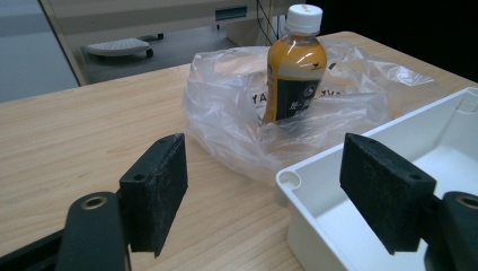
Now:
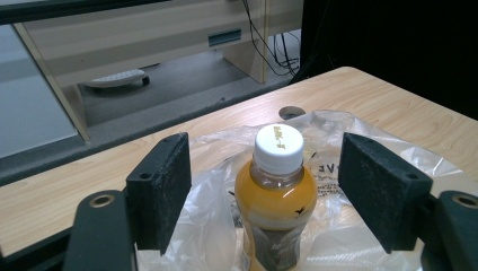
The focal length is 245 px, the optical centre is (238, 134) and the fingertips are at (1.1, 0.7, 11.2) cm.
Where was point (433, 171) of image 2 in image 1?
[412, 82]
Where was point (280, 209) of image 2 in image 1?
[301, 61]
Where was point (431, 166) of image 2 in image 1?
[411, 78]
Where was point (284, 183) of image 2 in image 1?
[306, 44]
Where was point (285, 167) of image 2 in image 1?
[310, 26]
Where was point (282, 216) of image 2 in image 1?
[302, 66]
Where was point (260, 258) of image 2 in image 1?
[280, 114]
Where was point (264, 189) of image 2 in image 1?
[291, 47]
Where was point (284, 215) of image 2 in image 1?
[304, 65]
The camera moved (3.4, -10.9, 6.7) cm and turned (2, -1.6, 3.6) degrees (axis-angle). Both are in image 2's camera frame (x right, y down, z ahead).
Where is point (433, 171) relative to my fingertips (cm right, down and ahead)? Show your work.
Same point in image 1: (412, 82)
Lens distortion: small
With the camera's turn undone = (412, 82) rotated by (-2, 1.6, -3.6) degrees = (418, 79)
Shift in y = 79 - 171 = -92 px
Pixels from centre = 79 - 134 = -55 px
Depth = (focal length * move down - pixels from centre * move ahead) / shift = (245 * (-10.9) - (-55) * 6.7) / (-92) = (-2670.5 - (-368.5)) / (-92) = -2302 / (-92) = 25.0 cm
Right of the camera: about 20.2 cm
Down from the camera: about 3.7 cm
From the fingertips = (right, down, depth) - fingertips = (20.2, 3.7, 25.0) - (1.1, 0.7, 11.2) = (19.1, 3.0, 13.8) cm
Between the fingers? no
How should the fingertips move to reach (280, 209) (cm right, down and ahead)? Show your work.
Same point in image 1: (301, 61)
Lens distortion: small
With the camera's turn undone = (301, 61) rotated by (-2, 1.6, -3.6) degrees = (303, 66)
Shift in y = 66 - 209 = -143 px
Pixels from centre = 66 - 134 = -68 px
Depth = (focal length * move down - pixels from centre * move ahead) / shift = (245 * (-10.9) - (-68) * 6.7) / (-143) = (-2670.5 - (-455.6)) / (-143) = -2214.9 / (-143) = 15.5 cm
Right of the camera = (x - centre x) * depth / focal length = (280 - 238) * 15.5 / 245 = 2.7 cm
Down from the camera = (y - centre y) * depth / focal length = (209 - 134) * 15.5 / 245 = 4.7 cm
From the fingertips = (right, down, depth) - fingertips = (2.7, 4.7, 15.5) - (1.1, 0.7, 11.2) = (1.6, 4.0, 4.3) cm
Between the fingers? no
